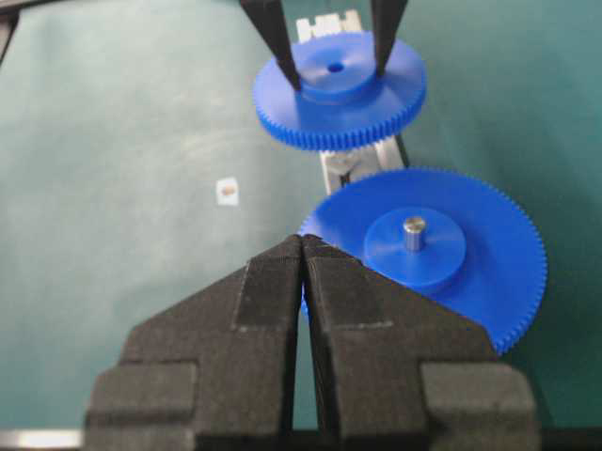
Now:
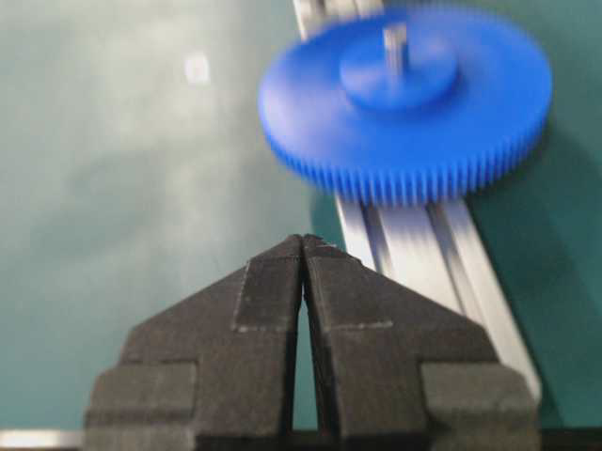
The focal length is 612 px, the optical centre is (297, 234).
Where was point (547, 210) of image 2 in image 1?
[540, 372]
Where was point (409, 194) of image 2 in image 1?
hidden
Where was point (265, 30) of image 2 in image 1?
[290, 156]
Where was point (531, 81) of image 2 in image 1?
[530, 265]
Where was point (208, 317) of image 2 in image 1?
on the gripper
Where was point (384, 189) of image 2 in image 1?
hidden
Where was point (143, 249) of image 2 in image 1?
hidden
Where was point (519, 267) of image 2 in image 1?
hidden
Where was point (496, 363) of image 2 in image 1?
on the gripper
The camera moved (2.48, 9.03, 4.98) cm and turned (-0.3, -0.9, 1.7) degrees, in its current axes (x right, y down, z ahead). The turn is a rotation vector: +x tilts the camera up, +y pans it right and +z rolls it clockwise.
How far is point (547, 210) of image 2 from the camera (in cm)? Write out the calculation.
Same point in image 1: (540, 372)
Lens distortion: small
With the camera's turn undone = (540, 372) rotated by (0.3, 0.9, -1.7) degrees = (555, 362)
Disparity in y = 362 − 210 = 152 px
Pixels from centre = 362 − 234 = 128 px
Depth = (focal length × move down − pixels from centre × move ahead) ÷ disparity = (612 × 9.03 − 128 × 4.98) ÷ 152 = (5526.36 − 637.44) ÷ 152 = 4888.92 ÷ 152 = 32.2 cm
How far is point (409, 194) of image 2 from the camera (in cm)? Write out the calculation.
Same point in image 1: hidden, so can't triangulate
Depth by eye ≈ 29.0 cm
